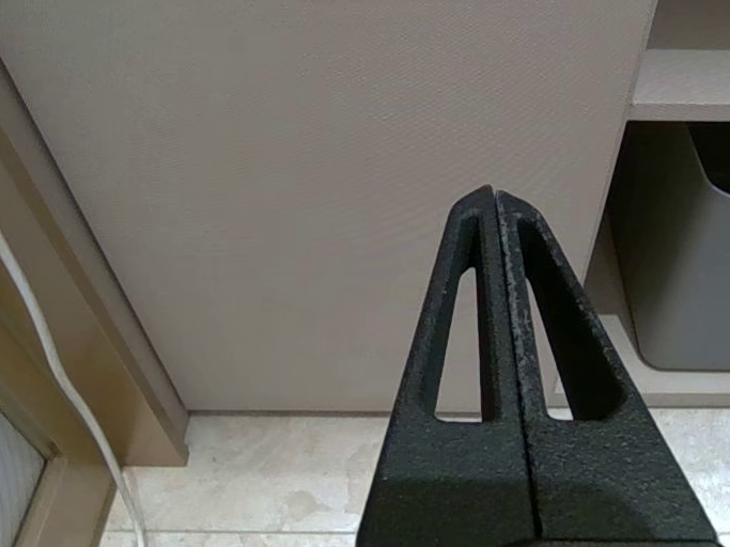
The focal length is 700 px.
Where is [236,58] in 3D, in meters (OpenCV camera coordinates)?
(-0.080, -0.137, 0.443)

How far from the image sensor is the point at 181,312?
0.675m

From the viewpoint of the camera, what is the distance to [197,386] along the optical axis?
79.3 cm

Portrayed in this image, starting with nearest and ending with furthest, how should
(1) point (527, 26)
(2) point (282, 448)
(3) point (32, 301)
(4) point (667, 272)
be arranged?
1. (1) point (527, 26)
2. (3) point (32, 301)
3. (4) point (667, 272)
4. (2) point (282, 448)

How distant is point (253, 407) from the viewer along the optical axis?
0.831 m

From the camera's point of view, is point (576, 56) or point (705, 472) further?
point (705, 472)

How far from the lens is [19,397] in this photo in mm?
633

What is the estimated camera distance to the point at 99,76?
461 mm

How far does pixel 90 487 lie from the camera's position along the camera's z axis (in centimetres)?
76.5

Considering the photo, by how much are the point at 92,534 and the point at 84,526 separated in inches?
0.85

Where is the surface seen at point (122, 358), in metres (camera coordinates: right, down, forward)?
(-0.220, 0.077, 0.665)

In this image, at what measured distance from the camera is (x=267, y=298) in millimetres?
648

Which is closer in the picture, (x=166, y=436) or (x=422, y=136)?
(x=422, y=136)

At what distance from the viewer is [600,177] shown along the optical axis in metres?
0.501

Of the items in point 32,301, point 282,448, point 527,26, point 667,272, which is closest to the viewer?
point 527,26

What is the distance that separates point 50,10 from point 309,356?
41.1cm

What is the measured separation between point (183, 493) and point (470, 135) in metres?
0.561

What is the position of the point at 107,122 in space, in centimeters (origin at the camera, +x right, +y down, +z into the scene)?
(-17.6, -10.5, 49.2)

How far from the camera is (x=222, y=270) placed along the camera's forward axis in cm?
61.9

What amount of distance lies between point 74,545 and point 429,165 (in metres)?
0.540

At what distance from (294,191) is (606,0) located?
10.34 inches

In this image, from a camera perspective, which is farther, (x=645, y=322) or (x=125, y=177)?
(x=645, y=322)

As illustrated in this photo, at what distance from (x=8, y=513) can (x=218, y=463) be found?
23.2 centimetres
